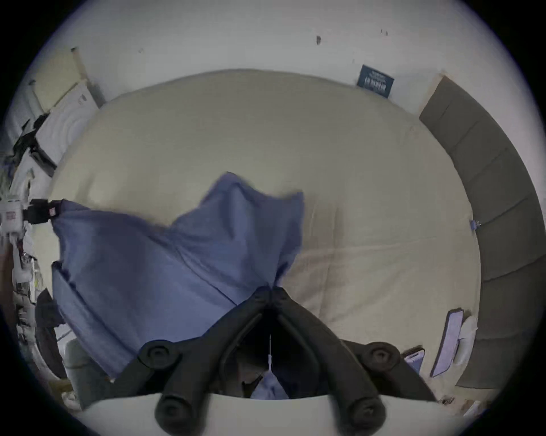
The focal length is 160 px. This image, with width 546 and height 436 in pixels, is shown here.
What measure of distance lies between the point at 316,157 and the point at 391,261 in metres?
0.236

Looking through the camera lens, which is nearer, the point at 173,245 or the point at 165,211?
the point at 173,245

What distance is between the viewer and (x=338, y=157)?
296 millimetres

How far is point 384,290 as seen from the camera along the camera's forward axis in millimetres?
199

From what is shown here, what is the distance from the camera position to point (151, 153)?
29.7 centimetres

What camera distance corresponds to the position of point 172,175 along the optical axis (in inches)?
10.61

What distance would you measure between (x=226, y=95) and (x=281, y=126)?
0.258 metres

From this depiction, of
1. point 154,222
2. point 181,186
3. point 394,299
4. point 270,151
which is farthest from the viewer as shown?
point 270,151

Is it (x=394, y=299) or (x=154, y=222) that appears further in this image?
(x=154, y=222)

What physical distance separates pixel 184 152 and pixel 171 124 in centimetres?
16.0

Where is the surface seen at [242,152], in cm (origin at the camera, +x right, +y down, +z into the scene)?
(-5.8, -12.8, 29.4)

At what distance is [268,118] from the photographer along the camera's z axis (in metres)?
0.345

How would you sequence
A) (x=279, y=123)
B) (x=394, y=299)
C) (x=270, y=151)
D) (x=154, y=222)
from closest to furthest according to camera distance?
(x=394, y=299) → (x=154, y=222) → (x=270, y=151) → (x=279, y=123)

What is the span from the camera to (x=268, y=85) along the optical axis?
0.450 meters

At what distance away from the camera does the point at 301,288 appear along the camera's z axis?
204 millimetres

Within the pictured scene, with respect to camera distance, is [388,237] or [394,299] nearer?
[394,299]

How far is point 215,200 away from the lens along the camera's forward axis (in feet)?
0.788

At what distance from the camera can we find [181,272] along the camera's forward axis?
20.1 cm

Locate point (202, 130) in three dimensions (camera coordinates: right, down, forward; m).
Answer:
(-0.169, -0.207, 0.324)

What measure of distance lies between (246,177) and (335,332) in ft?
0.917

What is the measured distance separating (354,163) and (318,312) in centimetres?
28.2

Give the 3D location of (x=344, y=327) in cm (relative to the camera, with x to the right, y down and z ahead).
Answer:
(10.1, 15.6, 18.1)

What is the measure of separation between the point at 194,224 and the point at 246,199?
88 mm
